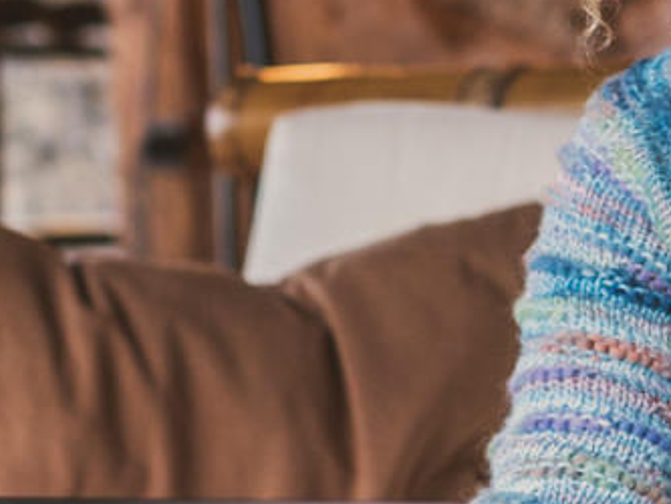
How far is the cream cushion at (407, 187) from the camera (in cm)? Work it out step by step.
Endpoints: (253, 208), (575, 109)
Actual size ≈ 37.5 cm
Size in the image = sqrt((575 - 253)^2 + (208 - 109)^2) = 337 px
Focal length ≈ 2010 px
Distance = focal length * actual size / size in the image = 2010 * 37.5 / 337 = 223.7 cm
